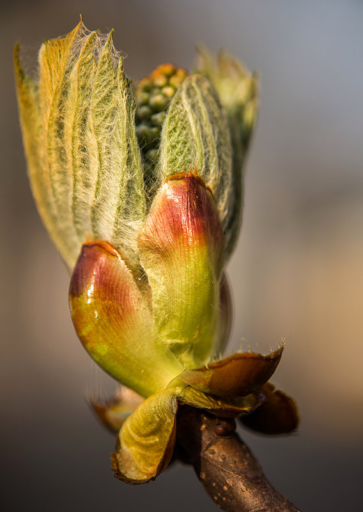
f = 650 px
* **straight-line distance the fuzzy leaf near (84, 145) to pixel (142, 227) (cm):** 1.3
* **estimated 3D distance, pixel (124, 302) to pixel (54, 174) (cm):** 2.1
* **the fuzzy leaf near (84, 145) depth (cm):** 8.3
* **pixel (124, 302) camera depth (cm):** 8.0
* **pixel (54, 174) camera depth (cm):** 8.7
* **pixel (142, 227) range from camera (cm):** 8.0
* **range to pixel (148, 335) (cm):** 8.1
